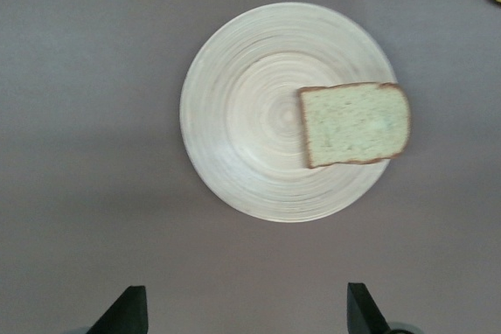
Suppose a robot drags the bread at pixel (358, 123) a little to the left. Relative to the image, is that away from the centre or toward the centre? toward the centre
To move the bread at pixel (358, 123) farther from the middle of the picture, which way would it have to go, right or left? right
